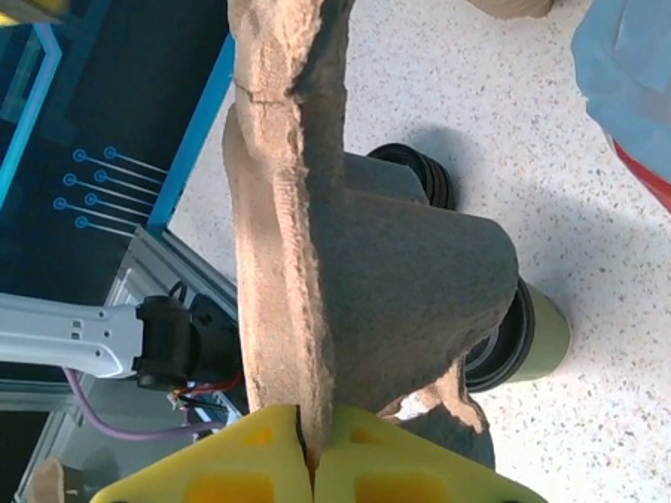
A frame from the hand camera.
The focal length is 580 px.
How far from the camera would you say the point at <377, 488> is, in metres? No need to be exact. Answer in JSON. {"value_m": 0.07}
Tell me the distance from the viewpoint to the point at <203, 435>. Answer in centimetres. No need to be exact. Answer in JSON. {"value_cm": 67}
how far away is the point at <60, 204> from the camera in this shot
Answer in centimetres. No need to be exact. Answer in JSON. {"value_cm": 79}
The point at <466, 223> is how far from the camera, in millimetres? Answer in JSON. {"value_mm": 113}
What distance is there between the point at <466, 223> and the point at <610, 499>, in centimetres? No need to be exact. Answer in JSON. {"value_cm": 37}
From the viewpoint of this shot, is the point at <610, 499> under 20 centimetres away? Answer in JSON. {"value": false}
